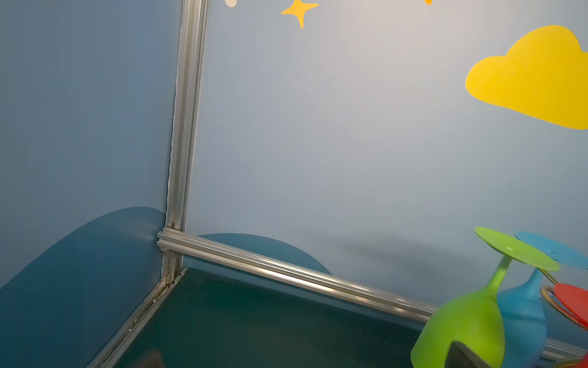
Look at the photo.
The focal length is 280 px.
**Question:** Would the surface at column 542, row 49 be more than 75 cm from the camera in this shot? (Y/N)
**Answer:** N

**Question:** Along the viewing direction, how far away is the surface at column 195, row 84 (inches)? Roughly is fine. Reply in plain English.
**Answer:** The z-distance from the camera to the surface at column 195, row 84 is 21 in.

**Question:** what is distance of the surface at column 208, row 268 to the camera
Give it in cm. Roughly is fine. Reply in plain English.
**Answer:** The range from the camera to the surface at column 208, row 268 is 62 cm.

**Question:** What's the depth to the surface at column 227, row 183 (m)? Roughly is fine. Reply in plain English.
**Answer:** The camera is separated from the surface at column 227, row 183 by 0.60 m.

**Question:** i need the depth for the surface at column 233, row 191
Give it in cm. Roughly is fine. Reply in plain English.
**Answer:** The distance between the lens and the surface at column 233, row 191 is 61 cm.

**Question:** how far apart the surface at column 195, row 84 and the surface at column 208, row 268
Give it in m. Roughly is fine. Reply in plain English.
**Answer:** A string stretched from the surface at column 195, row 84 to the surface at column 208, row 268 would measure 0.36 m.

